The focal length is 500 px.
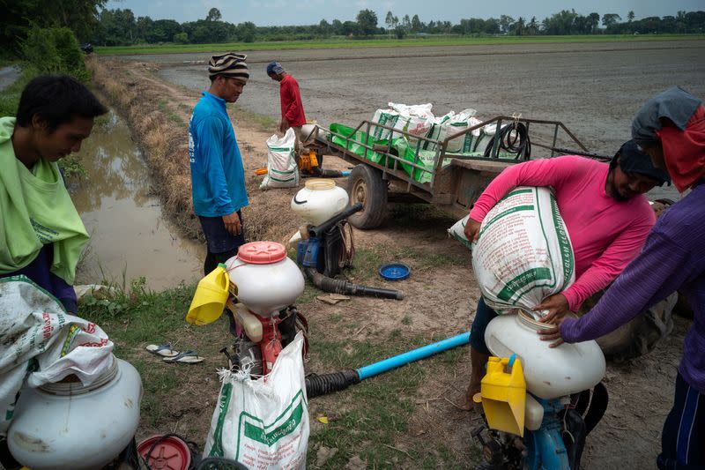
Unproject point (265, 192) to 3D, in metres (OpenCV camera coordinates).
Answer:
(-1.35, -0.66, 7.79)

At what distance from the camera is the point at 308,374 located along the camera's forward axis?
3.18 m

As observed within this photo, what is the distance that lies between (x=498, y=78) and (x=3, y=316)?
26.8 m

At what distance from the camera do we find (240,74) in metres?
3.18

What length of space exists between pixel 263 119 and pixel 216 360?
11.7 m

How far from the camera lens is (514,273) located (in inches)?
81.8

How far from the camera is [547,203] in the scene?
223cm

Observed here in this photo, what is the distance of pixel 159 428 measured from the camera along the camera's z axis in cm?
279

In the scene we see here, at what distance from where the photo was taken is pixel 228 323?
3818 mm

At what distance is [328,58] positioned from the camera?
41.7 meters

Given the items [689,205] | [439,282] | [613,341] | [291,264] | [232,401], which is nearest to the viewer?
[689,205]

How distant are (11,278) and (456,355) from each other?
264cm

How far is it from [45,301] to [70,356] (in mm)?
212

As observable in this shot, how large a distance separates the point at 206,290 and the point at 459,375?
1815 mm

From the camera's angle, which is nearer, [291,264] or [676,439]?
[676,439]

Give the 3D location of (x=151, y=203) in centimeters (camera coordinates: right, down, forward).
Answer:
(-365, -57, 905)

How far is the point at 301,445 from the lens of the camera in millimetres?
2033

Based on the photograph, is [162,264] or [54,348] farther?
[162,264]

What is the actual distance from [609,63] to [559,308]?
36.9 meters

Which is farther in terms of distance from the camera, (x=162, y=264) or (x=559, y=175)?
(x=162, y=264)

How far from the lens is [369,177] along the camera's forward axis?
5758 millimetres

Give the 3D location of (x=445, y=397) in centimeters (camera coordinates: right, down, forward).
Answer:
(57, 99, 304)

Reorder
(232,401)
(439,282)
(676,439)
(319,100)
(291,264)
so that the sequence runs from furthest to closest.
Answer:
(319,100) → (439,282) → (291,264) → (232,401) → (676,439)
